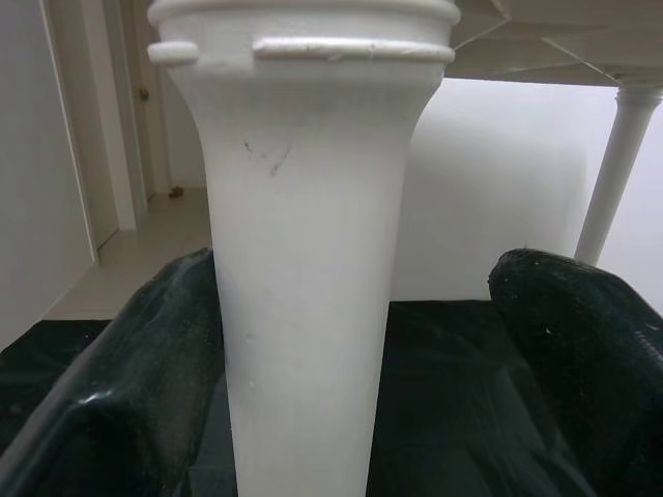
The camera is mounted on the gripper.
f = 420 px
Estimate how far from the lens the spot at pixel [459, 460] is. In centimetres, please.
Depth: 48.4 centimetres.

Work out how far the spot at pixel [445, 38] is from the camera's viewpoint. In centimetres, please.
Roughly 6.6 centimetres.

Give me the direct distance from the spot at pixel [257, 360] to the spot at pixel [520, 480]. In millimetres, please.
Around 500 millimetres, point to point.

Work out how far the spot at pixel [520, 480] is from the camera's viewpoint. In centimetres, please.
The depth is 46.2 centimetres.

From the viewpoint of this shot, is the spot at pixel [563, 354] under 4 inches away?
yes

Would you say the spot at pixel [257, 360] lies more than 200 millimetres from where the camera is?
no

